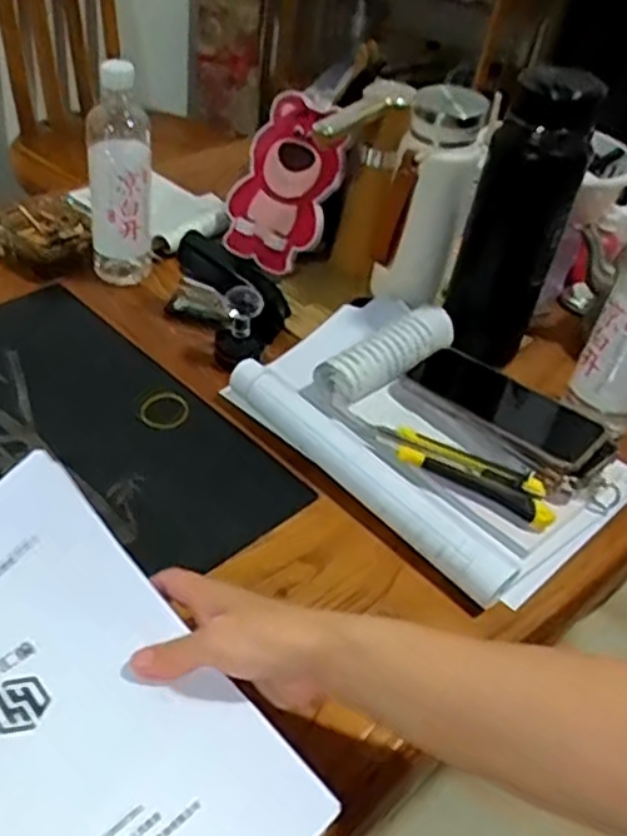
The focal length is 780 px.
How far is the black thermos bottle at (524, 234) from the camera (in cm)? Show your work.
Opposite edges: (570, 67), (465, 354)
Real size ≈ 28.5 cm
Size in the image = sqrt((570 - 465)^2 + (354 - 67)^2) = 306 px
Depth = focal length * real size / size in the image = 780 * 28.5 / 306 = 72.6 cm
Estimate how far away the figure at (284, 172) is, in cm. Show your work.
Opposite edges: (332, 107), (259, 267)
Real size ≈ 19.8 cm
Size in the image = sqrt((332 - 259)^2 + (267 - 107)^2) = 176 px
Depth = focal length * real size / size in the image = 780 * 19.8 / 176 = 87.8 cm
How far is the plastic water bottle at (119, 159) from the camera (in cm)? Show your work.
Opposite edges: (115, 58), (124, 286)
Real size ≈ 24.0 cm
Size in the image = sqrt((124 - 115)^2 + (286 - 58)^2) = 228 px
Depth = focal length * real size / size in the image = 780 * 24.0 / 228 = 82.1 cm
